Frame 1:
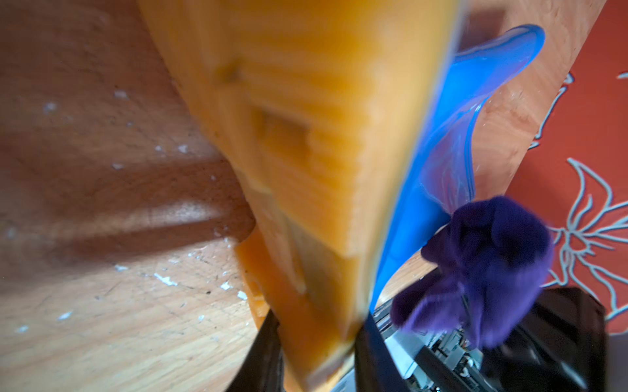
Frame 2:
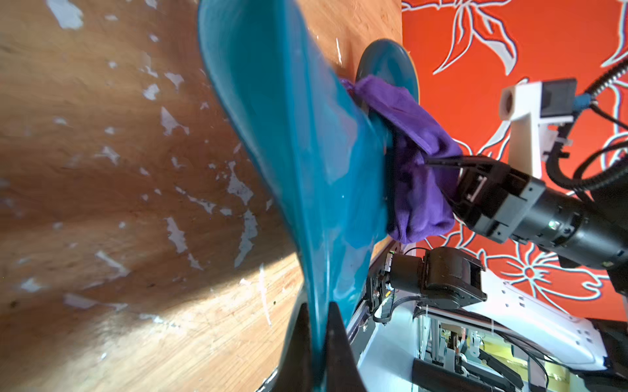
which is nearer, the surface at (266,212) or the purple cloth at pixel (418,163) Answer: the surface at (266,212)
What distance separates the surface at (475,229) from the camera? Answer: 23.4 centimetres
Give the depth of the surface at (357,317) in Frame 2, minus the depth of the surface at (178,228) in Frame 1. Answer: 23.5 centimetres
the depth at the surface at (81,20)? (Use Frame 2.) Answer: 9.3 centimetres
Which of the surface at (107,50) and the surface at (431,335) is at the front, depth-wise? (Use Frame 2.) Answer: the surface at (107,50)
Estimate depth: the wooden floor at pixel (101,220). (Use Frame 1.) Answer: 7.8 centimetres
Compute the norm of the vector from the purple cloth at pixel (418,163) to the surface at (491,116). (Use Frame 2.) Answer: 47.3 centimetres
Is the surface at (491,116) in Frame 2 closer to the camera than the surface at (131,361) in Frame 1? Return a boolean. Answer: false
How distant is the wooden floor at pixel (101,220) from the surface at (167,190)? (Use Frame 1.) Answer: 2.2 centimetres
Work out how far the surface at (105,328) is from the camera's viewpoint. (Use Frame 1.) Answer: 9.3 centimetres
